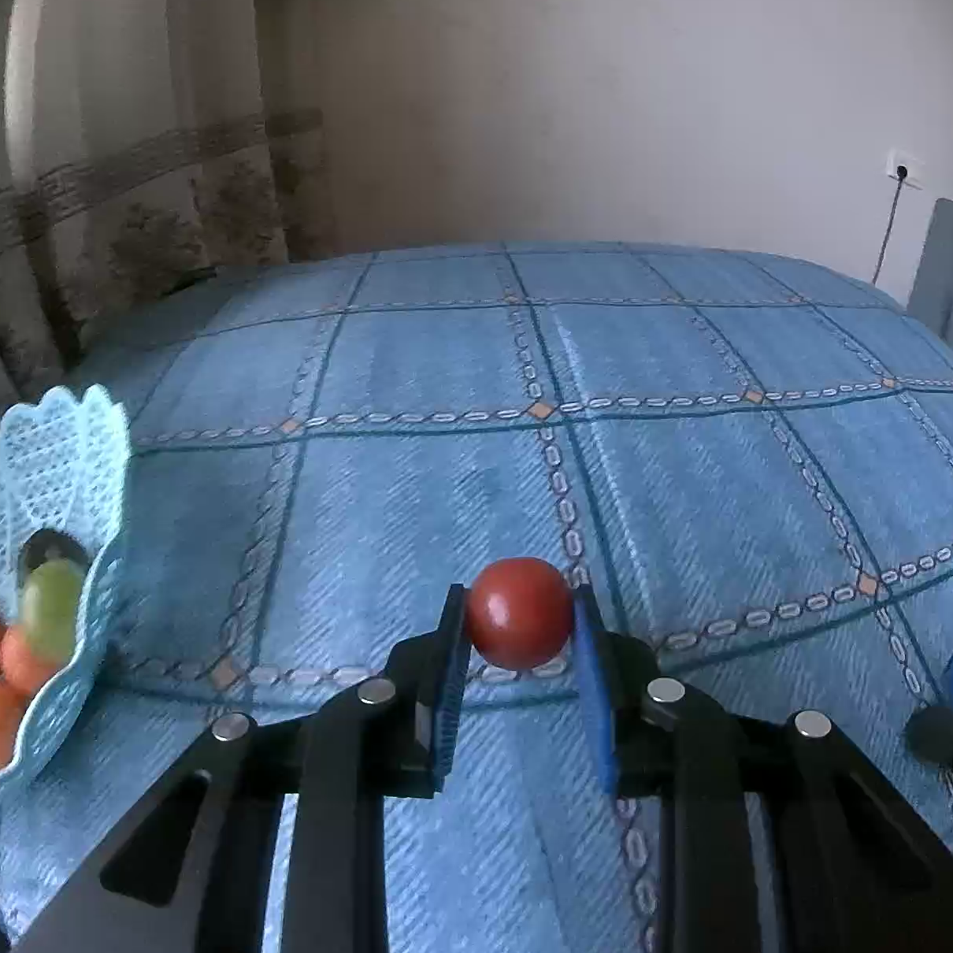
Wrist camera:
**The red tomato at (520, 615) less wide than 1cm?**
no

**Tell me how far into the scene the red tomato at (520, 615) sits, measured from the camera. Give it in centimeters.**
10.7cm

